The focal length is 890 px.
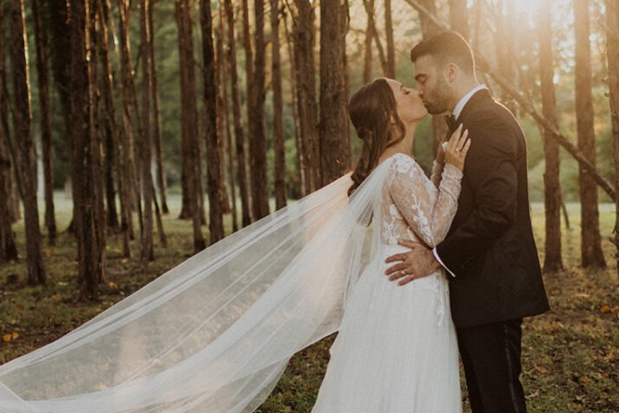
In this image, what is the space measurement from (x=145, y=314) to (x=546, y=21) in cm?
1157

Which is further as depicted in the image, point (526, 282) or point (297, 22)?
point (297, 22)

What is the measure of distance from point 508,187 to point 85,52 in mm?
9565

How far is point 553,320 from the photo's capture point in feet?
36.7

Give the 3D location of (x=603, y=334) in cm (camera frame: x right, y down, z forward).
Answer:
(341, 149, 1025)

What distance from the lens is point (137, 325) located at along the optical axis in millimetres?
5785

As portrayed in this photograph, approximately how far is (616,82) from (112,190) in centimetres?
1791

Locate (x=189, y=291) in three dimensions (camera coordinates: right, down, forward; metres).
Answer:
(-0.79, 0.56, 5.78)

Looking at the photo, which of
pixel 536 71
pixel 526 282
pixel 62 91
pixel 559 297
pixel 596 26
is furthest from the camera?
pixel 536 71

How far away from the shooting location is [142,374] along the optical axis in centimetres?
577

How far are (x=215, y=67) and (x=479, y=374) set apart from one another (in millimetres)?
12986

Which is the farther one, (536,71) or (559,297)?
(536,71)

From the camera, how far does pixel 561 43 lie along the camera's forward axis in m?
28.8

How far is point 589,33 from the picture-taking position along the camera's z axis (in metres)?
13.8

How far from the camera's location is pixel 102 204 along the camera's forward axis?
1491cm

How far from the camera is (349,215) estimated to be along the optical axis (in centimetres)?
540

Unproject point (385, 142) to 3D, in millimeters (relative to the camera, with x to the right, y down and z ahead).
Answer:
(437, -368, 5106)

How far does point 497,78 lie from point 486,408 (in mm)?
5077

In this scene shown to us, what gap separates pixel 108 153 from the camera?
24.6 m

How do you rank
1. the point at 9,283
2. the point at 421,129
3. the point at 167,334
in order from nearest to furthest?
the point at 167,334 < the point at 9,283 < the point at 421,129

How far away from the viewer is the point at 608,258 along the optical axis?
1747cm

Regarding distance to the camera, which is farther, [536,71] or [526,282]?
[536,71]

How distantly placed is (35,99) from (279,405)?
3961cm
